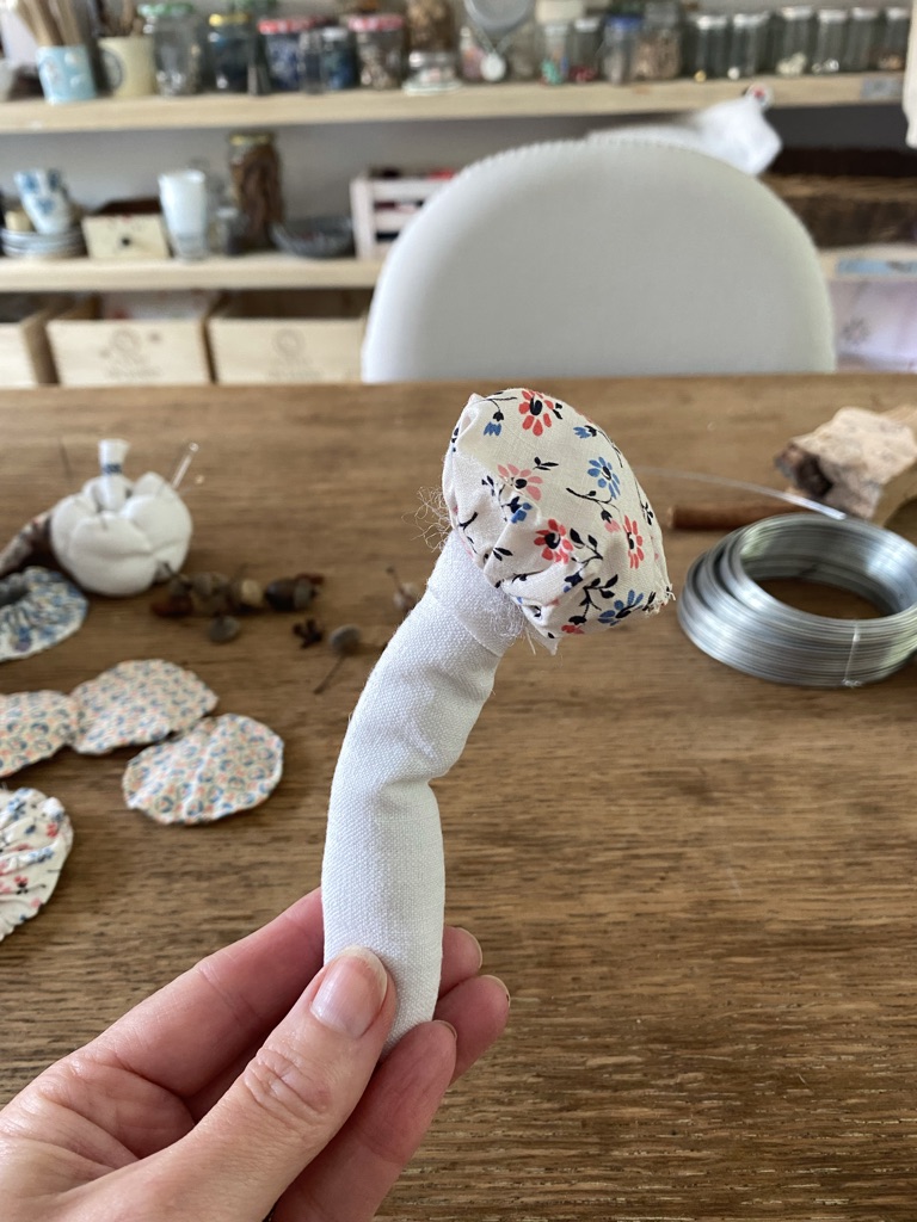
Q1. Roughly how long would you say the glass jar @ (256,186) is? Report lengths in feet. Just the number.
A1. 0.5

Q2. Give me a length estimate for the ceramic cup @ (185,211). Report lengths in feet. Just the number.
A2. 0.4

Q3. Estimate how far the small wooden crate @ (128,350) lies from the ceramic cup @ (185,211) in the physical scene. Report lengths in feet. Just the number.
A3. 0.7

